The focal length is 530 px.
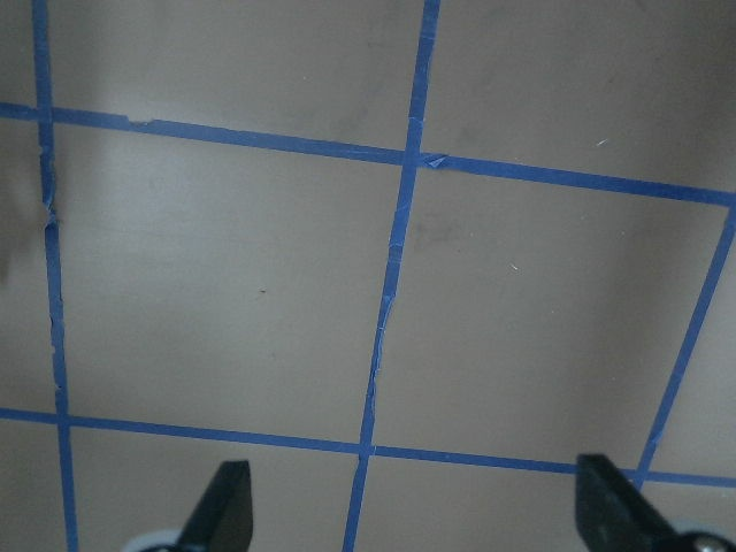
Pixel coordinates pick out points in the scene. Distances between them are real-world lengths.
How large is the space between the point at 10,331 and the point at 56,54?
204mm

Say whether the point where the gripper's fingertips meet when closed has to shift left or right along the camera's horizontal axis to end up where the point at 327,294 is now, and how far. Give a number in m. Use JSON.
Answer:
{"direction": "left", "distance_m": 0.043}

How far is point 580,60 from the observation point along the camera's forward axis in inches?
13.49

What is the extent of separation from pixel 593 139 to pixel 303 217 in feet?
0.67

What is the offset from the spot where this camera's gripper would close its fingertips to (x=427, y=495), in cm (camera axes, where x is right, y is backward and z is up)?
(3.7, -29.4, -12.7)

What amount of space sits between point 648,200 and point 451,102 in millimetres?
156

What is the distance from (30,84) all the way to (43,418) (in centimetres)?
25.3

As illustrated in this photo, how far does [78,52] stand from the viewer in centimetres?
33.6

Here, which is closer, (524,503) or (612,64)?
(612,64)

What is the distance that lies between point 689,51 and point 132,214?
385mm

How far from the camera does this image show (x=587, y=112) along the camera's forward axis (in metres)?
0.35

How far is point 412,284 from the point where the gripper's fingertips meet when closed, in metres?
0.24

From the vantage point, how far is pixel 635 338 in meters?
0.41

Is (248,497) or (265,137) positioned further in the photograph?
(265,137)

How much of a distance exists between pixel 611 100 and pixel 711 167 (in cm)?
8.8

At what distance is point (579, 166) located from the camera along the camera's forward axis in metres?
0.36

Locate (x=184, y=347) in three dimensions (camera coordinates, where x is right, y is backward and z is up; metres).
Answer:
(-0.140, -0.405, -0.053)

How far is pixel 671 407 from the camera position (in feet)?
1.41

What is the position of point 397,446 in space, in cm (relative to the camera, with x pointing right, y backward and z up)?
(2.3, -43.8, -13.9)

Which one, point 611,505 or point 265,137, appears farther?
point 265,137

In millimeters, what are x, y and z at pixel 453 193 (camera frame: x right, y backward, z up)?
(58, -370, 58)

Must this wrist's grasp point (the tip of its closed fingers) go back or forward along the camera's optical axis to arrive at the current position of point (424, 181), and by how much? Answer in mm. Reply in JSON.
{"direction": "forward", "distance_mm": 206}

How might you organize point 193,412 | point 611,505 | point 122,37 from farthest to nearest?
point 193,412 → point 122,37 → point 611,505

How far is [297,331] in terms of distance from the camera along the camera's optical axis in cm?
40.2

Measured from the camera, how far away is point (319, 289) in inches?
15.40

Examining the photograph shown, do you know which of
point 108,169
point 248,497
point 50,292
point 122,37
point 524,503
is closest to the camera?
point 248,497

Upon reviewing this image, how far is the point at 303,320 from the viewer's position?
15.73 inches
